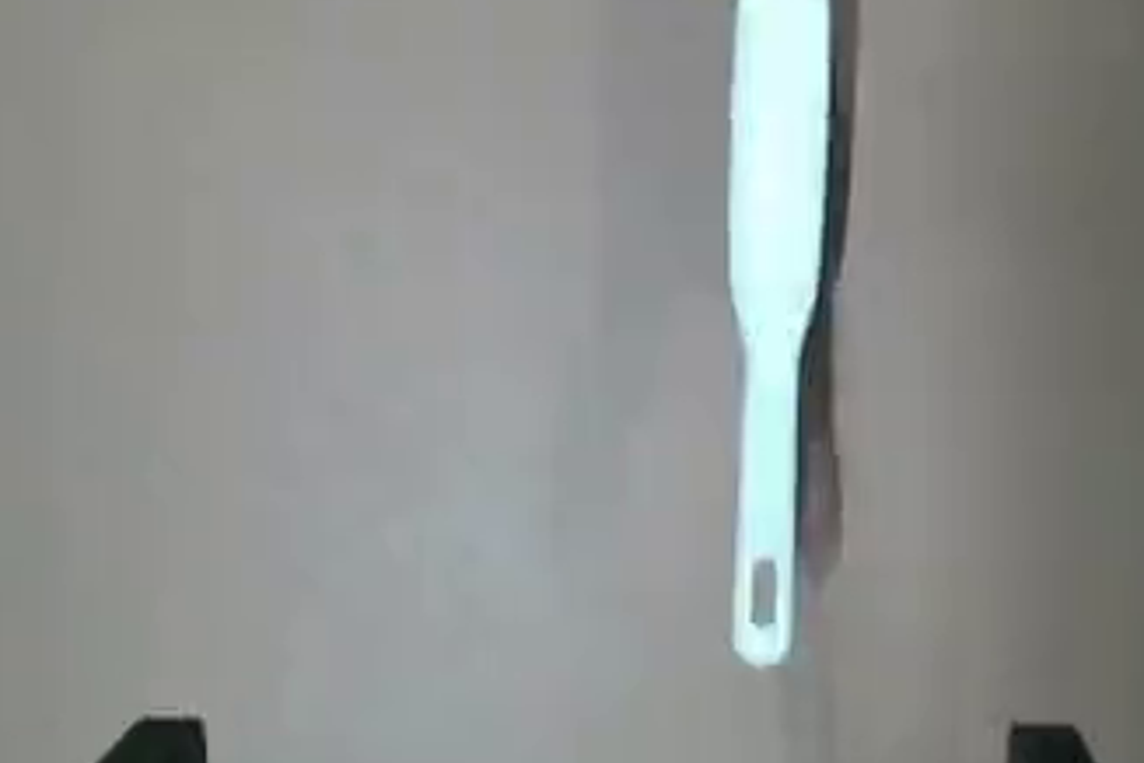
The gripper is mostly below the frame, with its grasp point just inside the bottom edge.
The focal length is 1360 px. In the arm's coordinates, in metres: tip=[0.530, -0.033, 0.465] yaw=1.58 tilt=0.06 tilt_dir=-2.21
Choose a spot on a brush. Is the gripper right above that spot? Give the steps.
Brush: at (771, 306)
Where the gripper would land: (738, 326)
Error right in the image ≈ 0.016 m
Error up in the image ≈ 0.015 m
Image right, in the arm's axes = (cos(yaw), sin(yaw)) = (cos(1.58), sin(1.58)) = (-0.009, 1.000)
Image up, in the arm's axes = (-sin(yaw), cos(yaw)) = (-1.000, -0.009)
Move = error right · image right + error up · image up = 0.016 · (-0.009, 1.000) + 0.015 · (-1.000, -0.009) = (-0.015, 0.016) m
Goal = tip + move = (0.530, -0.033) + (-0.015, 0.016) = (0.515, -0.017) m
Distance to move = √((-0.015)² + 0.016²) = 0.022 m
Lined up (within 0.02 m)? 0.022 ≥ 0.02, so no
